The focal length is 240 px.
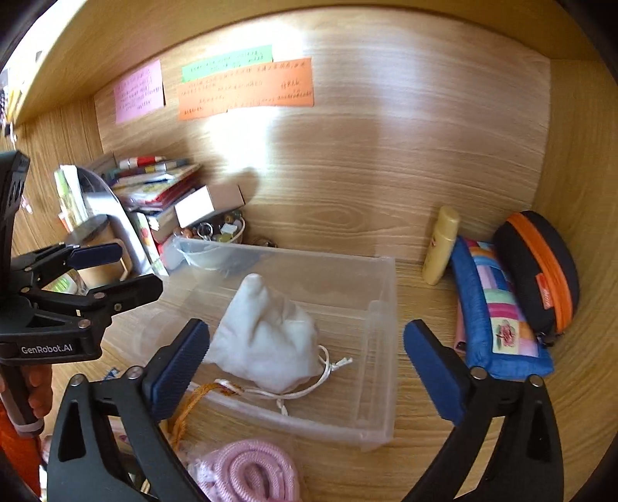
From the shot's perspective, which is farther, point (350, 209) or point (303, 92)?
point (350, 209)

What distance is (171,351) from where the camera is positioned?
0.077 m

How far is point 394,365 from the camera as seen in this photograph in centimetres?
13.2

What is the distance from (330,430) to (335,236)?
26.8cm

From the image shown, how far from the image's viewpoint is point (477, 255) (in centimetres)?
22.7

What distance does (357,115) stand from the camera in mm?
238

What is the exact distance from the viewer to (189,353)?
84 mm

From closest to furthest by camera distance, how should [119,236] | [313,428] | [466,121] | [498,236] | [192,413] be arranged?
[313,428] → [192,413] → [466,121] → [498,236] → [119,236]

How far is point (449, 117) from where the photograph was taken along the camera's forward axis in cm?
20.5

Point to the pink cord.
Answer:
[246, 472]

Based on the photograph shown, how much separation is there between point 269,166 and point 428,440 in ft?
1.189

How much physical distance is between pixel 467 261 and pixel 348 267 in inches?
5.68

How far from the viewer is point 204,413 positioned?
171 mm

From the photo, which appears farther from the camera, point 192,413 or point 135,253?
point 135,253

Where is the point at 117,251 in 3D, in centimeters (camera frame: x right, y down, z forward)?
(-17.4, -0.5, 17.1)

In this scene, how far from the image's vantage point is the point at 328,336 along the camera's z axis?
24.2 cm

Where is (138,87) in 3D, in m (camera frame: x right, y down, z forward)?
(-0.283, -0.288, 0.251)

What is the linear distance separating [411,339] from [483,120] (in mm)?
273
